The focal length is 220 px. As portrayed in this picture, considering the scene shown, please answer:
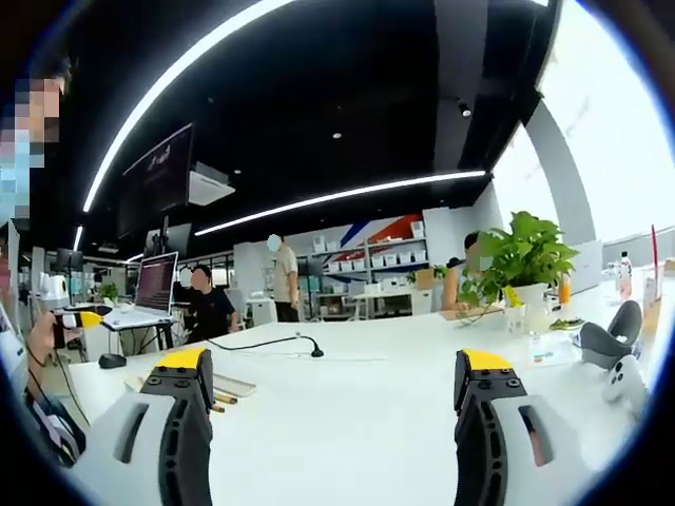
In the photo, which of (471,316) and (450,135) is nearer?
(471,316)

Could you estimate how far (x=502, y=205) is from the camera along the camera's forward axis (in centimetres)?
308.3

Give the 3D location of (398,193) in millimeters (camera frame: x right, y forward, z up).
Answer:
(1415, 4689, 1326)

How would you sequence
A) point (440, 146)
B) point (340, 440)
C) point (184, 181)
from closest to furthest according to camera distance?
point (340, 440), point (184, 181), point (440, 146)

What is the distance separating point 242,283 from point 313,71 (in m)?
5.112

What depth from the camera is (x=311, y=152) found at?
3.006 metres

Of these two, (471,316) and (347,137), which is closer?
(471,316)

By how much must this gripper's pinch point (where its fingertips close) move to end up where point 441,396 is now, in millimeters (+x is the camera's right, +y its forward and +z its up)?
(165, 152, -183)

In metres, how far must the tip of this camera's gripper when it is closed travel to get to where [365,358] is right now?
0.479

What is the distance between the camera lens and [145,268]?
739 mm

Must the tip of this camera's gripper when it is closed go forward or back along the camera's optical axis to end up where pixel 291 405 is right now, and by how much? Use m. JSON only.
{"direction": "forward", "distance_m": 0.189}

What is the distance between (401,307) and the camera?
345.2cm

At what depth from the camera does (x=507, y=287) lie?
0.513 m

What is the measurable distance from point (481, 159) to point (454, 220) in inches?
74.41

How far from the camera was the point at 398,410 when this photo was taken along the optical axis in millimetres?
270

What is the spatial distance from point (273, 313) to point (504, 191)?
446.6 centimetres

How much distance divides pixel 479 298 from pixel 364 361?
468 mm

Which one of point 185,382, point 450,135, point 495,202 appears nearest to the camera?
point 185,382

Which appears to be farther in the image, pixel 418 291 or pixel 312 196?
pixel 312 196

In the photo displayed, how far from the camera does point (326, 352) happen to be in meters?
0.632

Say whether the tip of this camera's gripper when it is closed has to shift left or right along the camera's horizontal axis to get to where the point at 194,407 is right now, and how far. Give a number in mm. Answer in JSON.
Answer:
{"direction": "left", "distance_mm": 65}

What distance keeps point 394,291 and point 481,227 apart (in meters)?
3.045

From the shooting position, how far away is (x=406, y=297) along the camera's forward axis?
3386 mm

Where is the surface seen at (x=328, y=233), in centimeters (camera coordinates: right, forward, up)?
(-16.1, 594.2, 52.1)

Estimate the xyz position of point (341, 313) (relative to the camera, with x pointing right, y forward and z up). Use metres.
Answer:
(0.152, 4.974, -1.394)

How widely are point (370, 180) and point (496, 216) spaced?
8.482 ft

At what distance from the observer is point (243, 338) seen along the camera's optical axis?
2.769ft
